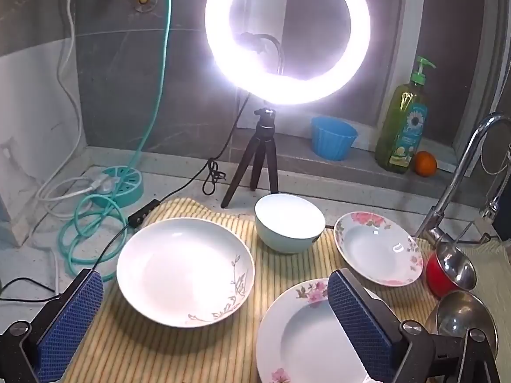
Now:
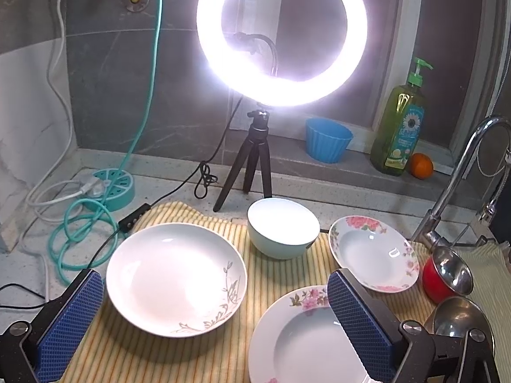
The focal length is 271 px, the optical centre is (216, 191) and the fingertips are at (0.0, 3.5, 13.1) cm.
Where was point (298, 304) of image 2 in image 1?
[304, 296]
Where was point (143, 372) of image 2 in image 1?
[151, 362]
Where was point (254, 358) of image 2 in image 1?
[261, 349]
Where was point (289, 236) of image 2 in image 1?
[295, 231]
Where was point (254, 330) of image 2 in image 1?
[261, 321]
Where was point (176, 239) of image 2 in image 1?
[185, 234]
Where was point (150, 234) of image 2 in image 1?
[159, 228]
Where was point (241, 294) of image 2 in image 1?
[249, 286]
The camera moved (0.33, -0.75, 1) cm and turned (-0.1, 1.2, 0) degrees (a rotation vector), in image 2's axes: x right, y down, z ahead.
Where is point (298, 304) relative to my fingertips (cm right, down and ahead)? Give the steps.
Same point in image 1: (304, 296)
Lens distortion: too large to triangulate
Depth ≈ 29.2 cm
Right of the camera ≈ 9.8 cm
Down from the camera ≈ 13.4 cm
Offset = (right, down, depth) − fingertips = (9.8, 13.4, 29.2) − (0.0, 3.5, 13.1) = (9.8, 9.9, 16.1) cm
Would the fingertips close on that exact spot? no
